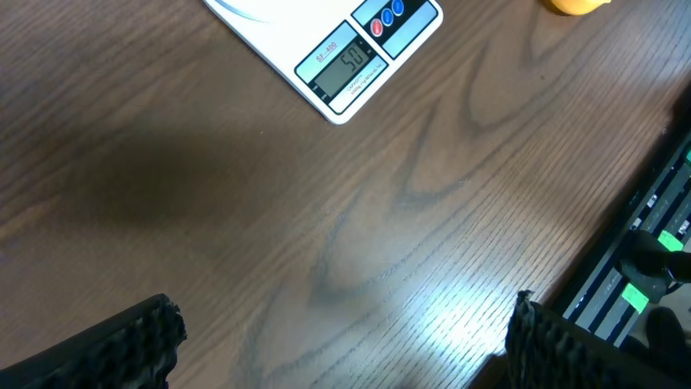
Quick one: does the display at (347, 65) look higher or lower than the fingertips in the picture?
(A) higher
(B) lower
A
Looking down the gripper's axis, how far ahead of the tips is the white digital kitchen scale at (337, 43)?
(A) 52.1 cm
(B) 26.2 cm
B
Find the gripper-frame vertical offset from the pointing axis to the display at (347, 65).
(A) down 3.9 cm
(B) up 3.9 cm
B
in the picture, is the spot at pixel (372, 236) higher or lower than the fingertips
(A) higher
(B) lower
A
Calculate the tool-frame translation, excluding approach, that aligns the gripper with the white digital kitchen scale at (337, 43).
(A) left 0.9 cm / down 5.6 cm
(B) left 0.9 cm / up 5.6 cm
B
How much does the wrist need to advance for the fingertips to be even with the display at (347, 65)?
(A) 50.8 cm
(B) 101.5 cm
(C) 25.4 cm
C
